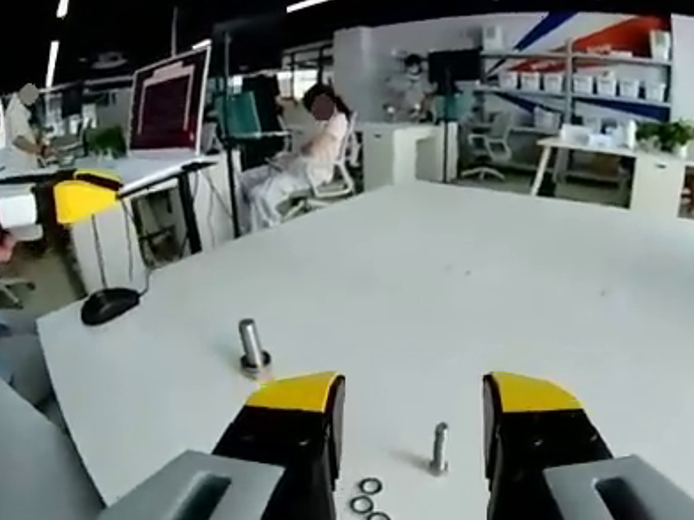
From the lens, the point at (379, 112) is about 5.93 m away.
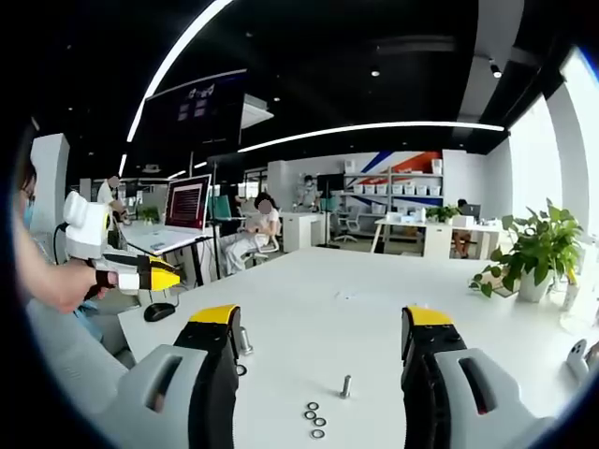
From the lens, the point at (168, 238) is about 0.67 m away.
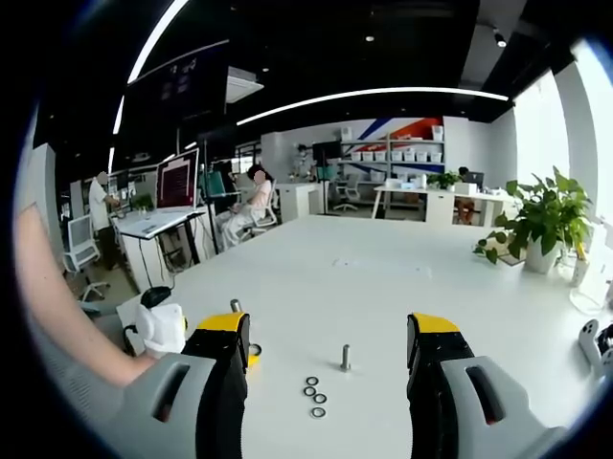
From the lens, the point at (318, 203) is about 4.30 m away.
